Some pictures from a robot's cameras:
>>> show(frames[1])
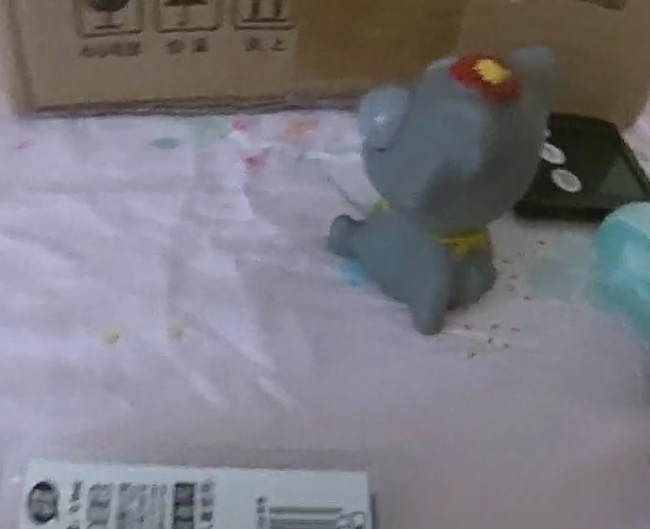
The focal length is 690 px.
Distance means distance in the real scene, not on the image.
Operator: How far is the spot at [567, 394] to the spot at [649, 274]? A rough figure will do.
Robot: Roughly 5 centimetres in a straight line.
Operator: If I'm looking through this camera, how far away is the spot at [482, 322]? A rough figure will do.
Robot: Roughly 20 centimetres from the viewpoint.
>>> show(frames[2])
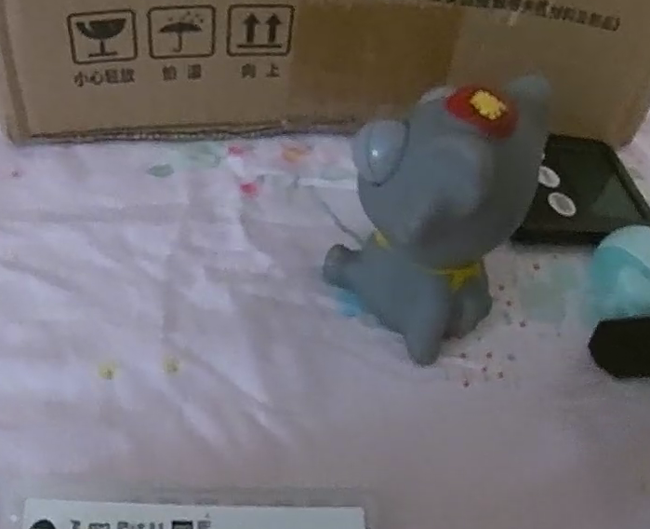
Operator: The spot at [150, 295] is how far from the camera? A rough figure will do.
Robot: 19 centimetres from the camera.
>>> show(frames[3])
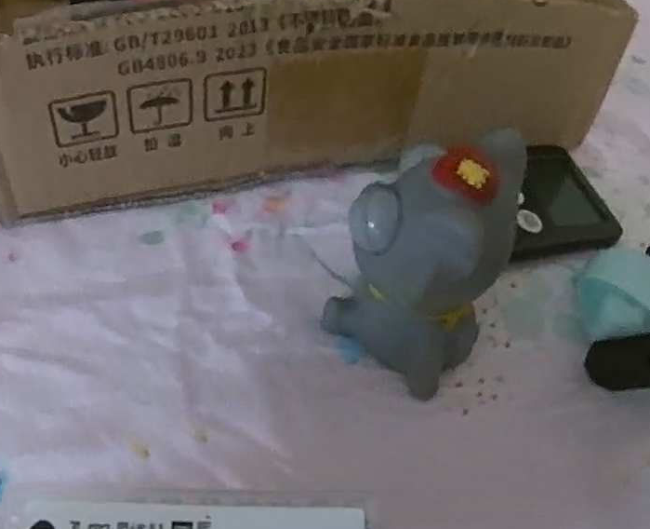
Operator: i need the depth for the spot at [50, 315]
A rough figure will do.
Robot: Roughly 21 centimetres.
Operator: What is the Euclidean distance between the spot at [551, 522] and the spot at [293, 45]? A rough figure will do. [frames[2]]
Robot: Just about 16 centimetres.
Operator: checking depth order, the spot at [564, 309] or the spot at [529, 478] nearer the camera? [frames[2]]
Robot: The spot at [529, 478], I think.
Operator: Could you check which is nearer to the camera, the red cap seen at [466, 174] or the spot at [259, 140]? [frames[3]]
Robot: Going with the red cap seen at [466, 174].
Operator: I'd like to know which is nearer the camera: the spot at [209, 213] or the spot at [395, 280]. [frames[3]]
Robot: The spot at [395, 280], by the look of it.
